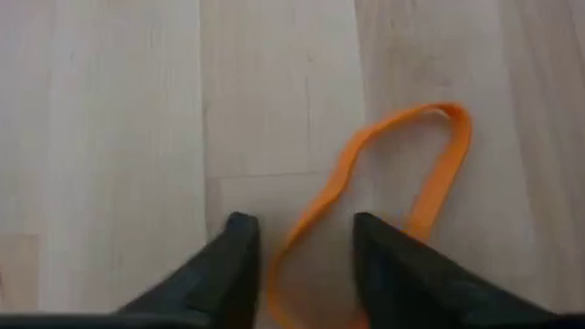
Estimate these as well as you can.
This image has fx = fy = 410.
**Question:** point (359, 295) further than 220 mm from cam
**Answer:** No

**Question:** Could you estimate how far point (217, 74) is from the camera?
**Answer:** 105 mm

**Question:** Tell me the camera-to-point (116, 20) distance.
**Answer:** 104 mm

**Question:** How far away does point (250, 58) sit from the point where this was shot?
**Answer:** 106 mm

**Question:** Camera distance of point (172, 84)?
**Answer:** 103 mm

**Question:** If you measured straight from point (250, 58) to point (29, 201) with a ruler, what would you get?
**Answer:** 66 mm

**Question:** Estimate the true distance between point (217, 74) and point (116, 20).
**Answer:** 31 mm

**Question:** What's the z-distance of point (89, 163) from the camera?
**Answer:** 99 mm

